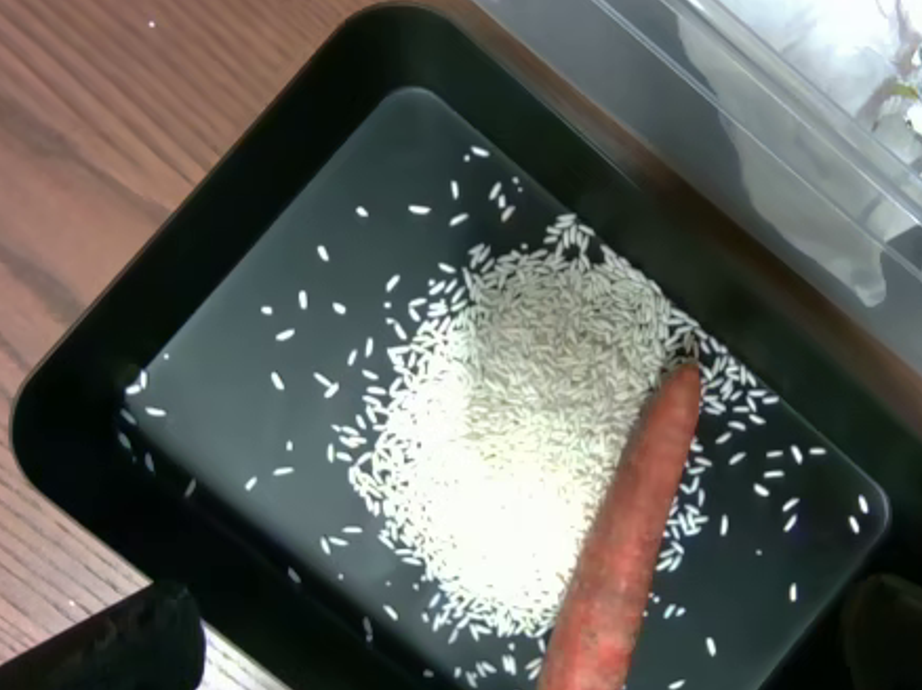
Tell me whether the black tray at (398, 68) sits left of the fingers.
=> yes
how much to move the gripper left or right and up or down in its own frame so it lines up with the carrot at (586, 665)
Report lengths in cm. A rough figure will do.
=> right 2cm; down 11cm
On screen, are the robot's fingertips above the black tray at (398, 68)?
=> no
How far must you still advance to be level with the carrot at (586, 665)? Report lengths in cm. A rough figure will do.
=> about 9cm
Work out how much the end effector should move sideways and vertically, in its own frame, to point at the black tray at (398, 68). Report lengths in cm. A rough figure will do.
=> left 4cm; up 6cm
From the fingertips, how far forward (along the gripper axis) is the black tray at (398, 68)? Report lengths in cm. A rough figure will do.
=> about 18cm
